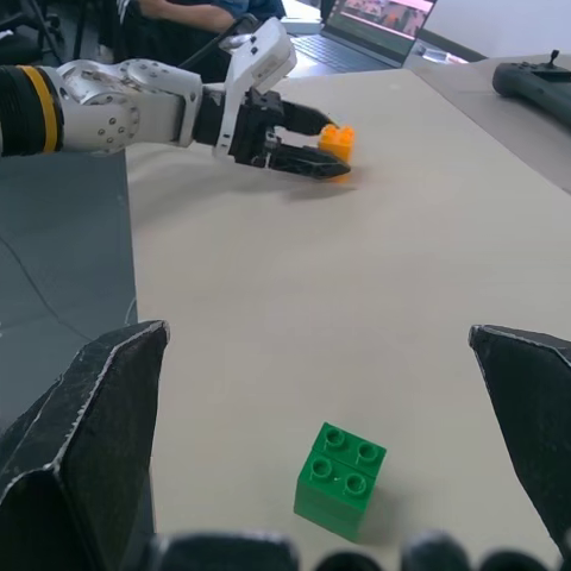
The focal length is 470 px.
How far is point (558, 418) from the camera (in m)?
0.074
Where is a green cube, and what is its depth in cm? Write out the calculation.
Pixel: (339, 472)
Opposite edges: (320, 524), (358, 437)
Size in the image = sqrt((358 - 320)**2 + (524 - 437)**2) = 95 px
Actual size ~ 4.4 cm
Depth = focal length * actual size / size in the image = 470 * 4.4 / 95 = 21.8 cm
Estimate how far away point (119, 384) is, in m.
0.073
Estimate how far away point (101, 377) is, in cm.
7.0
